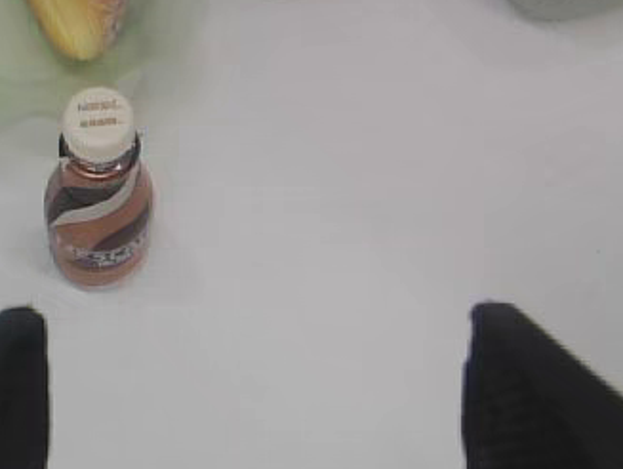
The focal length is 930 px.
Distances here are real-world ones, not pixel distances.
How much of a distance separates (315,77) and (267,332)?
0.180 meters

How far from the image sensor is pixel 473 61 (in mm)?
657

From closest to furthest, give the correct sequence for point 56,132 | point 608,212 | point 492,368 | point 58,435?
point 492,368 < point 58,435 < point 56,132 < point 608,212

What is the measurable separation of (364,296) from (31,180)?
21.6 cm

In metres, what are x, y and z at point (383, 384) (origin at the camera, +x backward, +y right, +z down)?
(-0.563, 0.041, 0.086)

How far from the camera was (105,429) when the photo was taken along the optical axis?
524 mm

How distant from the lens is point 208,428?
53.5 centimetres

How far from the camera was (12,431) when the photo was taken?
0.103 metres

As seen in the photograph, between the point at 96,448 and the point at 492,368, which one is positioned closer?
the point at 492,368

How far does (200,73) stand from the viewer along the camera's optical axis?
613 mm

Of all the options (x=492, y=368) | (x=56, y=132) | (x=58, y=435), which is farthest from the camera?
(x=56, y=132)

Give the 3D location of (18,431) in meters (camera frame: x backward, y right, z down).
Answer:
(-0.105, -0.033, 0.022)

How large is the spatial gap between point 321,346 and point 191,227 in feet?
0.345

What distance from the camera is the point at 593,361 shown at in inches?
23.39

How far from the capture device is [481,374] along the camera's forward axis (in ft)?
0.376

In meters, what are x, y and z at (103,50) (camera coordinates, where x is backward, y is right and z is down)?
(-0.588, -0.134, -0.118)

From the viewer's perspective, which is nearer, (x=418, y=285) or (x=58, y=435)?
(x=58, y=435)

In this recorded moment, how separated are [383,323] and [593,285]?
0.459 feet

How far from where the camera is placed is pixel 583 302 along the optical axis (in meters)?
0.607

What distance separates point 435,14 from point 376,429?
29.5 cm

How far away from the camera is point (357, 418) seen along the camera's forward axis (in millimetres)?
553

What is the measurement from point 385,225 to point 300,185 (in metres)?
0.060
